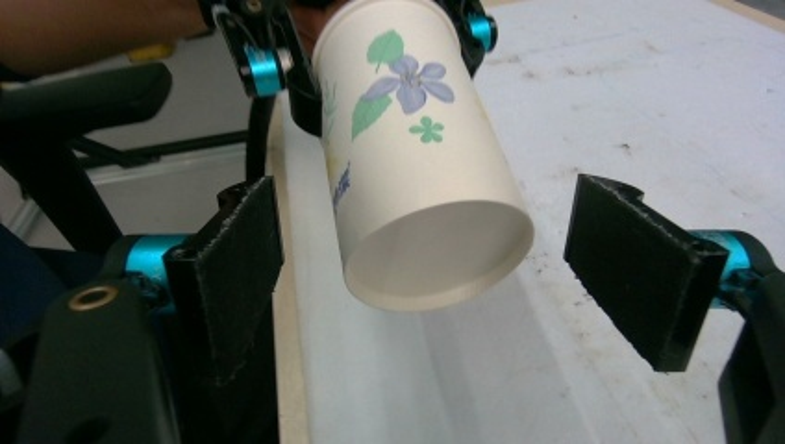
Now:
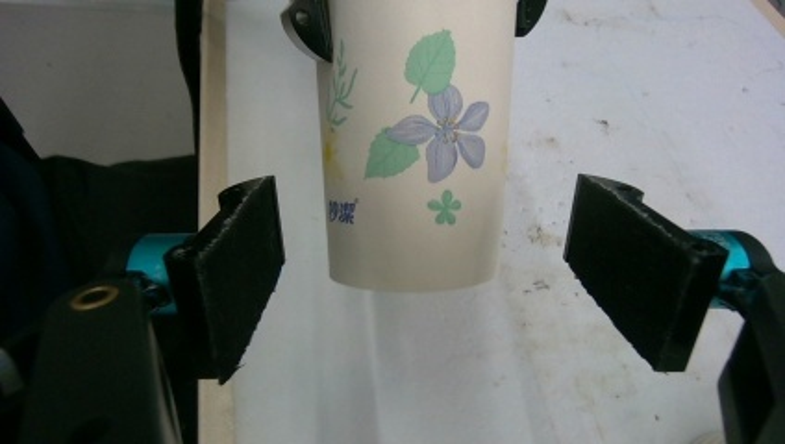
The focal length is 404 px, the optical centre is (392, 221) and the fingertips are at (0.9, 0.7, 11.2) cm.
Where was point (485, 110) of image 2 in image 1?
[449, 90]
